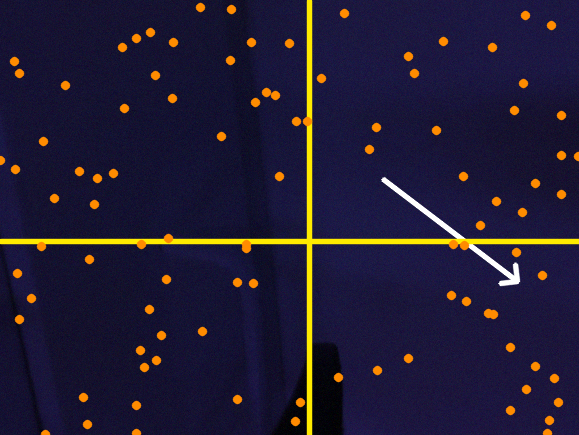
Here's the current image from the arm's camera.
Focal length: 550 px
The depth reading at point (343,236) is seven inches.
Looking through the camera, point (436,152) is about six inches away.
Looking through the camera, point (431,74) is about six inches away.
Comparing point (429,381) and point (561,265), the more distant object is point (429,381).
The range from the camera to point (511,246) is six inches.
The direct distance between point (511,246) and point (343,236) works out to two inches.
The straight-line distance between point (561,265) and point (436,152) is two inches.
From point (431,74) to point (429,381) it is four inches.
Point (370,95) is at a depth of seven inches.
